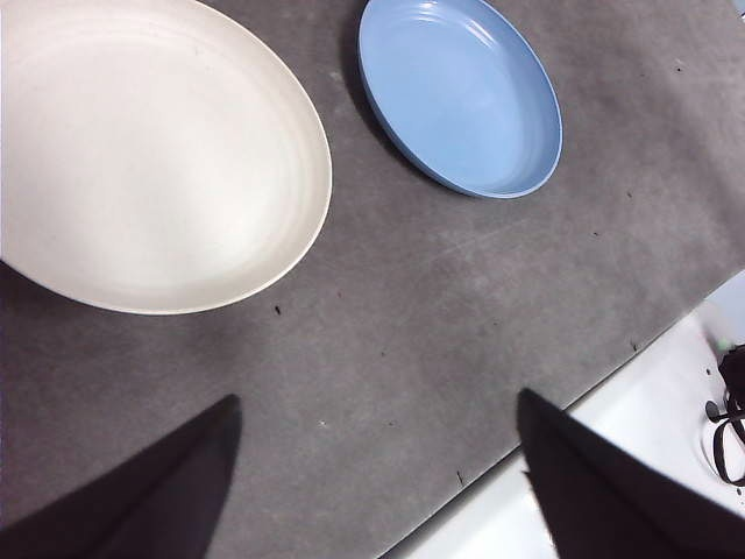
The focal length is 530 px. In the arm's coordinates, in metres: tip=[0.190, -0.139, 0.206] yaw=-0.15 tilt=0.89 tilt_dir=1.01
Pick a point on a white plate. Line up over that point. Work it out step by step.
White plate: pixel (146, 151)
Spot straight below the gripper: (228, 475)
Error right in the picture ≈ -0.069 m
Error up in the picture ≈ 0.175 m
Picture right, in the arm's axes = (cos(yaw), sin(yaw)) = (cos(-0.15), sin(-0.15)) = (0.989, -0.149)
Picture up, in the arm's axes = (-sin(yaw), cos(yaw)) = (0.149, 0.989)
Move = error right × picture right + error up × picture up = -0.069 × (0.989, -0.149) + 0.175 × (0.149, 0.989) = (-0.042, 0.183) m
Target = tip + move = (0.190, -0.139) + (-0.042, 0.183) = (0.148, 0.044) m
Length of the move = √((-0.042)² + 0.183²) = 0.188 m
Lined up before moving (within 0.02 m)? 0.188 ≥ 0.02, so no
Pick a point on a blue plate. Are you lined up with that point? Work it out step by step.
Blue plate: pixel (460, 93)
Spot straight below the gripper: (228, 475)
Error right in the picture ≈ 0.160 m
Error up in the picture ≈ 0.312 m
Picture right, in the arm's axes = (cos(yaw), sin(yaw)) = (cos(-0.15), sin(-0.15)) = (0.989, -0.149)
Picture up, in the arm's axes = (-sin(yaw), cos(yaw)) = (0.149, 0.989)
Move = error right × picture right + error up × picture up = 0.160 × (0.989, -0.149) + 0.312 × (0.149, 0.989) = (0.205, 0.285) m
Target = tip + move = (0.190, -0.139) + (0.205, 0.285) = (0.395, 0.146) m
Length of the move = √(0.205² + 0.285²) = 0.351 m
Lined up (within 0.02 m)? 0.351 ≥ 0.02, so no
